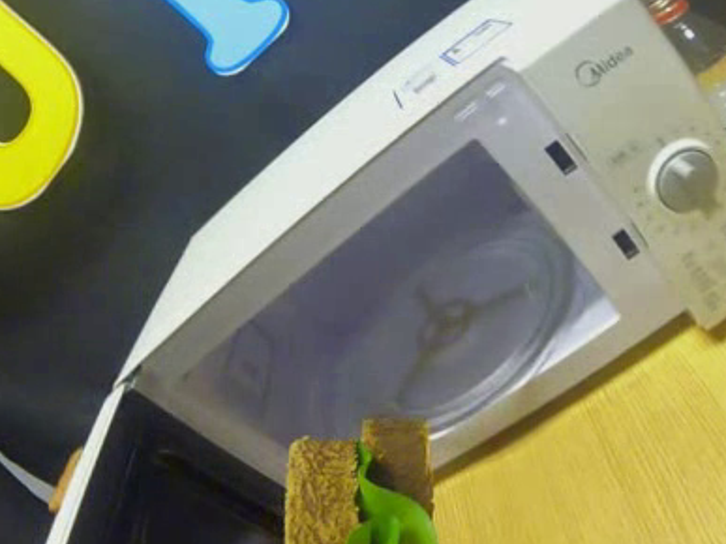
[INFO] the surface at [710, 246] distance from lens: 32.3 centimetres
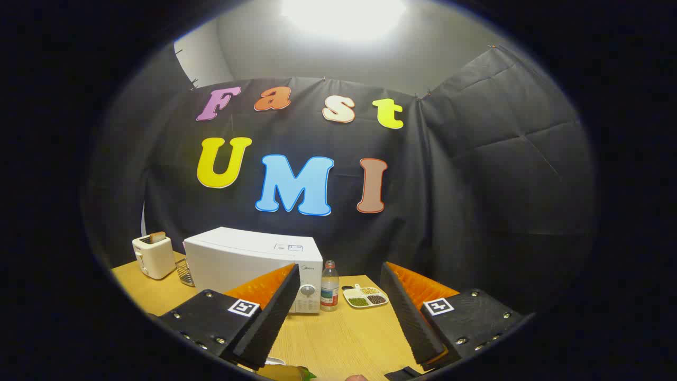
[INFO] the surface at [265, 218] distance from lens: 73.3 centimetres
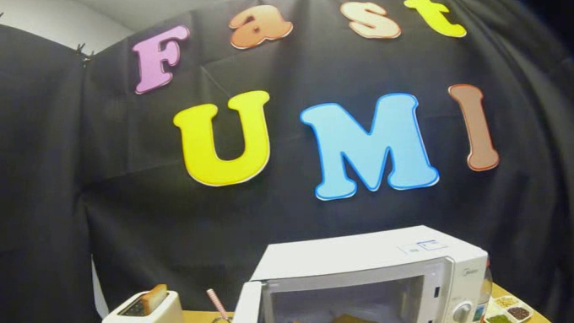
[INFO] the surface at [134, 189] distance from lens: 82.9 centimetres
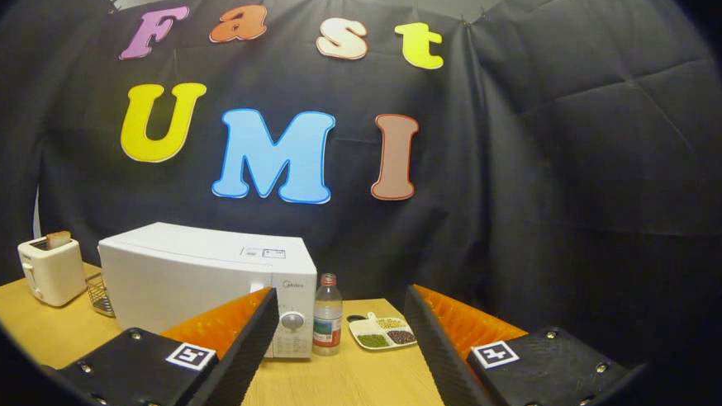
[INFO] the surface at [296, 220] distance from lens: 76.1 centimetres
